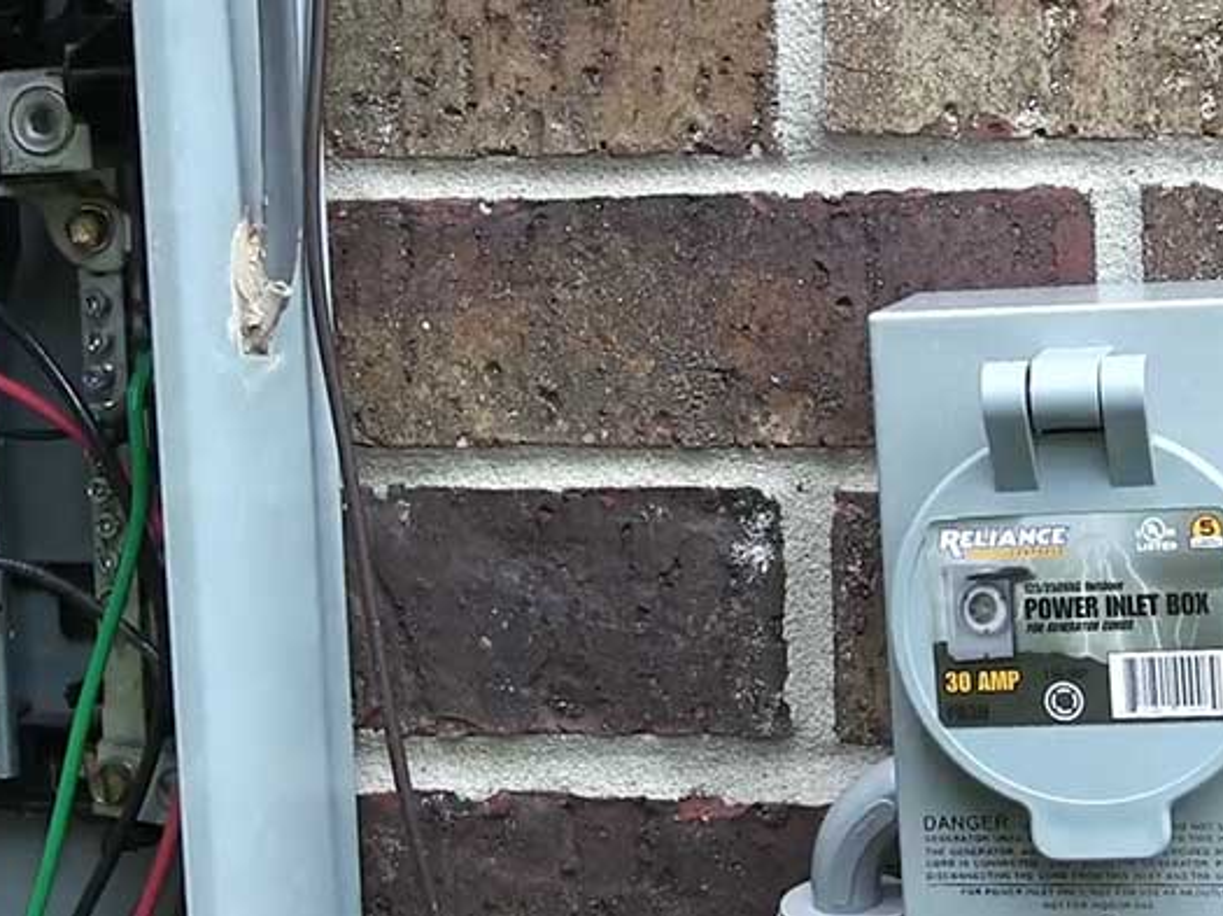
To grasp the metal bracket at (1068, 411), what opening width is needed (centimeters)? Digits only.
3.7
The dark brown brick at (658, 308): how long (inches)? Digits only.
7.7
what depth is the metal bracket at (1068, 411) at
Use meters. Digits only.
0.780
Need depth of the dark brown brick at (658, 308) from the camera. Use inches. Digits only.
35.1
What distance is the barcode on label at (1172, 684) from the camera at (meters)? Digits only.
0.780
